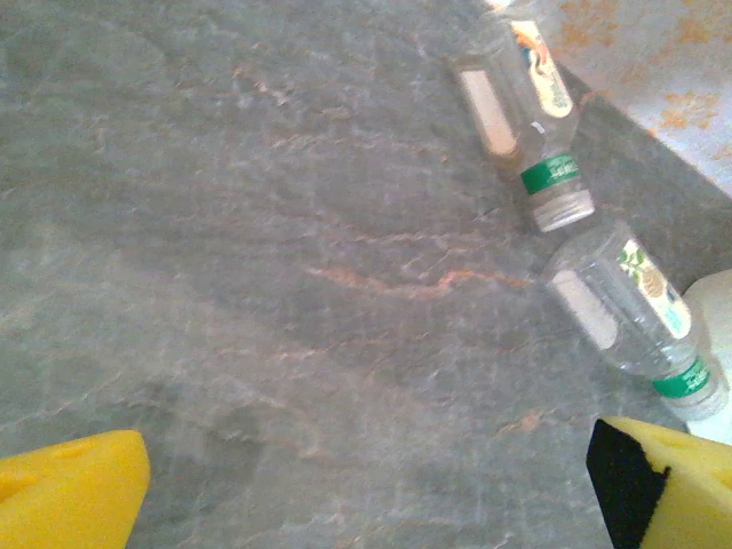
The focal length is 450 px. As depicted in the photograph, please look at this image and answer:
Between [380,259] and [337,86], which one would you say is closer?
[380,259]

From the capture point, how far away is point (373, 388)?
10.51 inches

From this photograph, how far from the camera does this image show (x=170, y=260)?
0.24 metres

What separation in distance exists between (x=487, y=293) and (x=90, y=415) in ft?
0.82

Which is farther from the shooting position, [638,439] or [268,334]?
[268,334]

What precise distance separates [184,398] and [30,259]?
98mm

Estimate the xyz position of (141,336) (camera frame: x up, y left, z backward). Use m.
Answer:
(-0.030, 0.109, -0.223)

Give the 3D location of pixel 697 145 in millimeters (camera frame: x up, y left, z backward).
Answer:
(138, -359, -475)

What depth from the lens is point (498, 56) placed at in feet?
1.07

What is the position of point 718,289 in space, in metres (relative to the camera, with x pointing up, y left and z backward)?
(-0.013, -0.314, -0.390)

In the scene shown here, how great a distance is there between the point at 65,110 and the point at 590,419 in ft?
1.29

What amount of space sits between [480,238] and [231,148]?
0.608 feet

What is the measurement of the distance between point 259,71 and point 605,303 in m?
0.28

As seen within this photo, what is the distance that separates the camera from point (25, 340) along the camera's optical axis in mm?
203

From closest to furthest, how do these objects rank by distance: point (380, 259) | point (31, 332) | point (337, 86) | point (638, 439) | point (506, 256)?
point (638, 439) < point (31, 332) < point (380, 259) < point (337, 86) < point (506, 256)

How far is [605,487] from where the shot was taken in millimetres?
86

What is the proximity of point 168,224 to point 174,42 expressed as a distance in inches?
4.64

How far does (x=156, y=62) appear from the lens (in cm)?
26.3

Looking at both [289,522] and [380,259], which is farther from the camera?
[380,259]

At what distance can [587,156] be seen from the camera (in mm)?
416

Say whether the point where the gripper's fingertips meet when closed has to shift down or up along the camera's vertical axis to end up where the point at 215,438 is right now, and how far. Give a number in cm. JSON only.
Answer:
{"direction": "down", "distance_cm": 4.7}

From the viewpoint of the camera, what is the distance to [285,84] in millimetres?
296

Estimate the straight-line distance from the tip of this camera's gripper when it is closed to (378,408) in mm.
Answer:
177

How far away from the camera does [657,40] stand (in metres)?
0.40

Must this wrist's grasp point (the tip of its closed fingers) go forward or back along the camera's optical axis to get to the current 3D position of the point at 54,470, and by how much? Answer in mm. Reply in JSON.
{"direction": "back", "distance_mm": 19}

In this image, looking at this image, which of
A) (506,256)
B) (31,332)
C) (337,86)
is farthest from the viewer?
(506,256)

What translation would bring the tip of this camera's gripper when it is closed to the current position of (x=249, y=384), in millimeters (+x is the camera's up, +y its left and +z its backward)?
(-23, 60, -145)
